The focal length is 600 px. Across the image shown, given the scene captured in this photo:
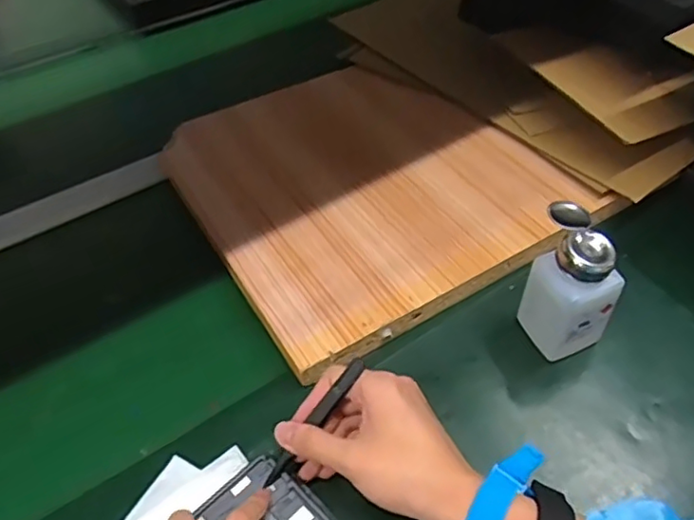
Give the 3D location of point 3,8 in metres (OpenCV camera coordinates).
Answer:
(-0.624, -0.459, 1.121)

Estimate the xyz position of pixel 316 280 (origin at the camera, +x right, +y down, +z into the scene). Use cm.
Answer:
(-2.6, 1.8, 51.5)

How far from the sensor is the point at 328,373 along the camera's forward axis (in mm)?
405

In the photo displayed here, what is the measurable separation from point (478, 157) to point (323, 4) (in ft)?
1.922

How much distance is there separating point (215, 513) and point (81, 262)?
337 millimetres

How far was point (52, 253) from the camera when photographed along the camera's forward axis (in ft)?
2.088

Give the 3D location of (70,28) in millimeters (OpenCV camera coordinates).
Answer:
(-533, -448, 1185)

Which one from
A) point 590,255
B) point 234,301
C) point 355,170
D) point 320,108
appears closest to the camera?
point 590,255

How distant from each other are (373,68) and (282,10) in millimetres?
365

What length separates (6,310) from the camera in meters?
0.593

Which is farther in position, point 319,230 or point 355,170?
point 355,170

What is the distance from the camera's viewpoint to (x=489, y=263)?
51.7 cm

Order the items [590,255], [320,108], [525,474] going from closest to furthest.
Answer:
[525,474] < [590,255] < [320,108]

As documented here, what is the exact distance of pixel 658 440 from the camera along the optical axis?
16.90 inches

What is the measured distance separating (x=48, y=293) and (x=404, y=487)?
43.4 centimetres

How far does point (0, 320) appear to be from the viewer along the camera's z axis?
58.6 cm

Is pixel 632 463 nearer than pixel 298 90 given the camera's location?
Yes

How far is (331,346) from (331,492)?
106mm

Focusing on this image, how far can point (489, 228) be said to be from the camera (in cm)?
54.9

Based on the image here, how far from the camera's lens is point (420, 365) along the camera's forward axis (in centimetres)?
48.4

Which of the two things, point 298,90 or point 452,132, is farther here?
point 298,90

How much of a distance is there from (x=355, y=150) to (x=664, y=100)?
323 millimetres

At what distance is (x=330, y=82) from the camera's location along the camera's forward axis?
2.428 ft
